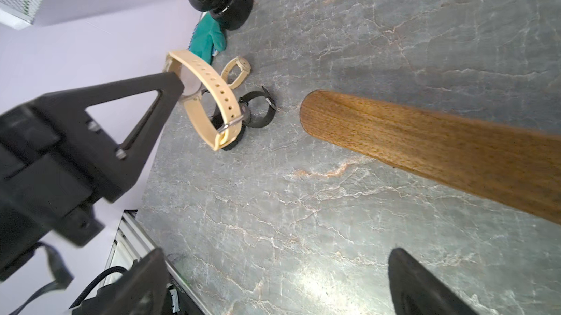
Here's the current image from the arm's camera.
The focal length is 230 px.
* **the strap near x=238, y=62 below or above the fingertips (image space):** above
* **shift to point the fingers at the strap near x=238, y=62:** 73 millimeters to the left, then 6 millimeters up
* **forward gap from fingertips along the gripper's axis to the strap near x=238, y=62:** 377 millimeters
